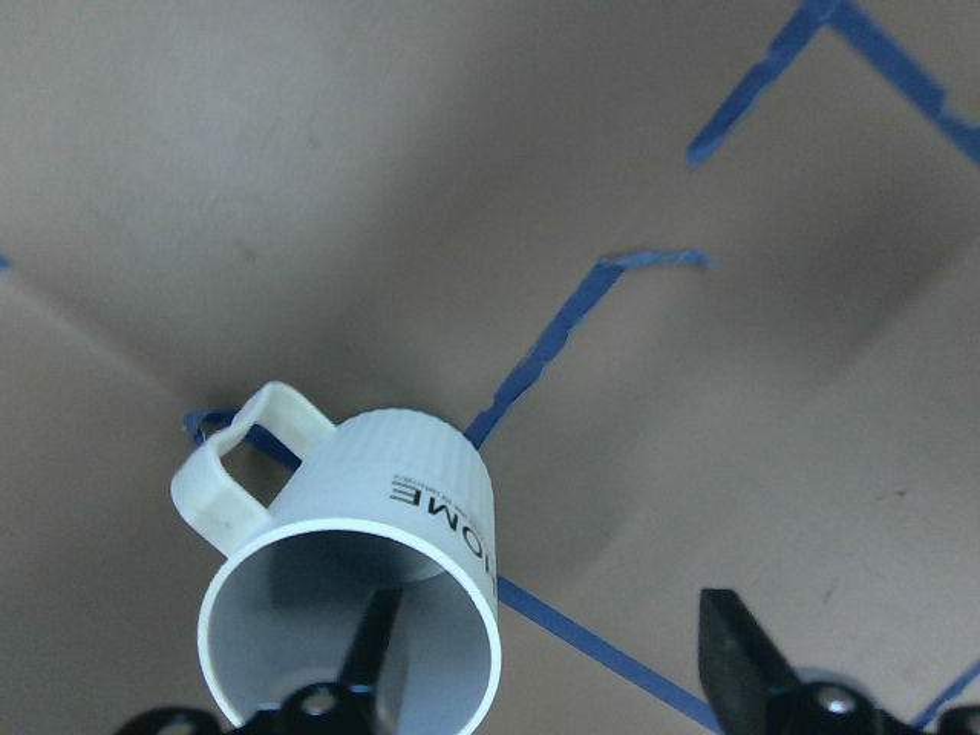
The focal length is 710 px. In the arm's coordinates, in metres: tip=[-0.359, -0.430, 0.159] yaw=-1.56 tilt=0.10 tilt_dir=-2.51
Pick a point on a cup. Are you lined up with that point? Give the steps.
Cup: at (386, 506)
Spot straight below the gripper: (502, 429)
Gap right in the image ≈ -0.042 m
Gap up in the image ≈ 0.004 m
Image right, in the arm's axes = (cos(yaw), sin(yaw)) = (cos(-1.56), sin(-1.56)) = (0.011, -1.000)
Image up, in the arm's axes = (-sin(yaw), cos(yaw)) = (1.000, 0.011)
Move = gap right · image right + gap up · image up = -0.042 · (0.011, -1.000) + 0.004 · (1.000, 0.011) = (0.004, 0.042) m
New position = tip + move = (-0.359, -0.430) + (0.004, 0.042) = (-0.355, -0.388) m
Distance to move = √(0.004² + 0.042²) = 0.042 m
Lined up (within 0.02 m)? 0.042 ≥ 0.02, so no
